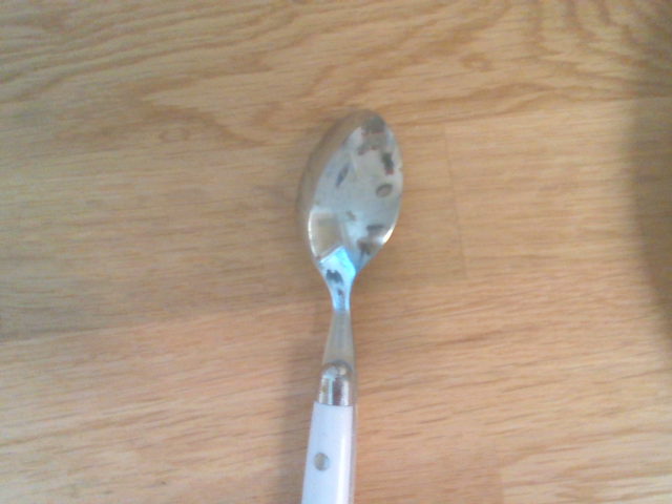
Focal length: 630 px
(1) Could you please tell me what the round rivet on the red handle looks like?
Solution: The handle is white; its rivet is silvery.
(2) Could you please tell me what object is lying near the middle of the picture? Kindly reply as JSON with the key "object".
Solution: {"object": "spoon"}
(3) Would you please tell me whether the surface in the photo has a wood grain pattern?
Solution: Yes, the surface has a wood grain pattern.
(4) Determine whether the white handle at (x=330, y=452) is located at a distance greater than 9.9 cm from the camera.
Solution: Yes
